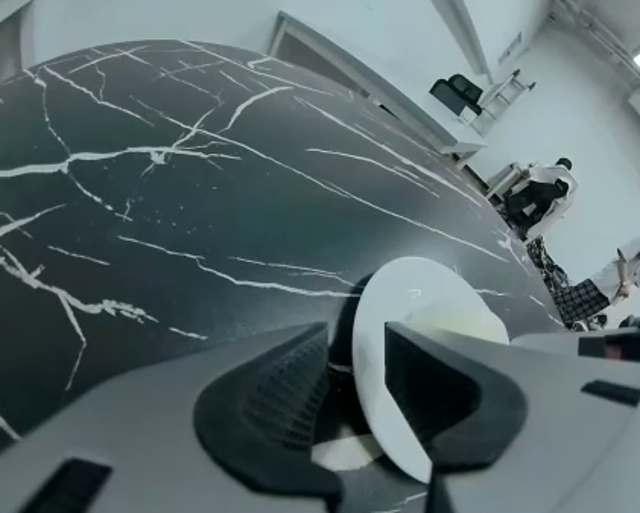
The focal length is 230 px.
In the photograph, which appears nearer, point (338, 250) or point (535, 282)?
point (338, 250)

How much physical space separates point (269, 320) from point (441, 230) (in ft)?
0.702

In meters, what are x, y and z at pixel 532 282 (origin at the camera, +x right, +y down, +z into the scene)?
(0.354, 0.059, 0.293)

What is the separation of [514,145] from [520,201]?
1.590 metres

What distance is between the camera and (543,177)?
1630mm

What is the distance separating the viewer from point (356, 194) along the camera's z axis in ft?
0.671

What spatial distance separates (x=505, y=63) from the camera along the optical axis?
1913mm

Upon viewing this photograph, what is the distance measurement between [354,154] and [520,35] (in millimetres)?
3932

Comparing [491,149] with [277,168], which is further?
[491,149]

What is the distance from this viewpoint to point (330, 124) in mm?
267

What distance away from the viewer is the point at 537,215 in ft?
5.956

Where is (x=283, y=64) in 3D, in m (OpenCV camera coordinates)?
(-0.079, -0.336, 0.327)

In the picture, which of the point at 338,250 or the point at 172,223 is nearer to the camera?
the point at 172,223

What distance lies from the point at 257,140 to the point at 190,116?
63 millimetres

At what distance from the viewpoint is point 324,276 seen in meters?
0.142

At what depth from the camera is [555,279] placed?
89.39 inches

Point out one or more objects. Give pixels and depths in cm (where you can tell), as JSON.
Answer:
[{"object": "food", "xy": [458, 328]}, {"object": "plate", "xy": [409, 289], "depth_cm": 15.8}]

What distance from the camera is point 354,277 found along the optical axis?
15.1 centimetres
